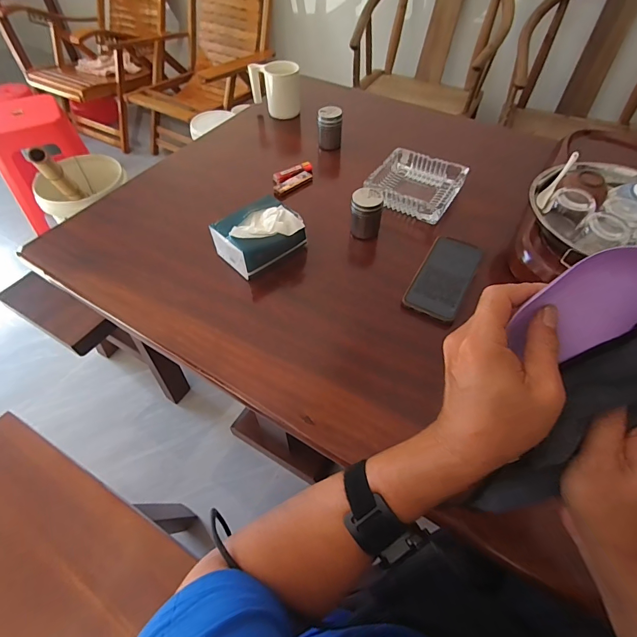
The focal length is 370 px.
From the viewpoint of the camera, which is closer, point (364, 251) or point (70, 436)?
point (364, 251)

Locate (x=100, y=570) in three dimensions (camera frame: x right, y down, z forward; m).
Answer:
(-0.341, 0.395, 0.585)

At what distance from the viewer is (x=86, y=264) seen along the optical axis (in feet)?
1.92

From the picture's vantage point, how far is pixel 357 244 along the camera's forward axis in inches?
24.84

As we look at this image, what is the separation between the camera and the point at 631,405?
0.926 feet

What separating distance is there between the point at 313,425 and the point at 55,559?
1.656 ft

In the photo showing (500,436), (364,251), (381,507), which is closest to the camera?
(500,436)

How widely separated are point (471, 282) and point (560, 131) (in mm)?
1066

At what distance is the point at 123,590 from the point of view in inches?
22.63

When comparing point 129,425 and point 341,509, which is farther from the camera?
point 129,425

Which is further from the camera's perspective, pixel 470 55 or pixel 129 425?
pixel 470 55

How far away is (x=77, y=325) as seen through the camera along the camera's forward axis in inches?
34.00

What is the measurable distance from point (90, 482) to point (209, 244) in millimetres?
475

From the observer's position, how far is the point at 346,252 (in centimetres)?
62.9

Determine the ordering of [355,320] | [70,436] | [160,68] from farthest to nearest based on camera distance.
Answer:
[160,68] → [70,436] → [355,320]

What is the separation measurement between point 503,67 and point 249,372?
154.5cm

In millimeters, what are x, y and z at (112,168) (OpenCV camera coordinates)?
(-781, -567, 1414)

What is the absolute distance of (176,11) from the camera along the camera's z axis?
2.18 m

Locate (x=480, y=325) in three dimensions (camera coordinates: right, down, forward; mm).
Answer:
(116, 5, 266)

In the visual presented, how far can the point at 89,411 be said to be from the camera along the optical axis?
1.23 metres

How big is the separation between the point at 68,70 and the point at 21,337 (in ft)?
5.21

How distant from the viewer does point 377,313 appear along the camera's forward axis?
529mm

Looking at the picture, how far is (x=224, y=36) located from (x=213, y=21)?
8.0 centimetres
